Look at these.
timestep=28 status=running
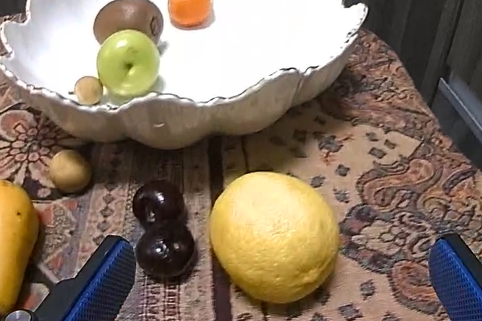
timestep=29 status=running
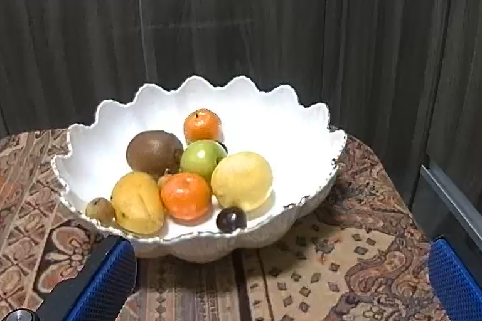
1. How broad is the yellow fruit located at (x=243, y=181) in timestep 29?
0.056 m.
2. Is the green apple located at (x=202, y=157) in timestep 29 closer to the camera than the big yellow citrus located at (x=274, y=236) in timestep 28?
No.
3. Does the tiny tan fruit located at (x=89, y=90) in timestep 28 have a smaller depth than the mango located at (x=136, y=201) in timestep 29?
Yes.
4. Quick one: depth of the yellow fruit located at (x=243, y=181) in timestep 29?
0.334 m.
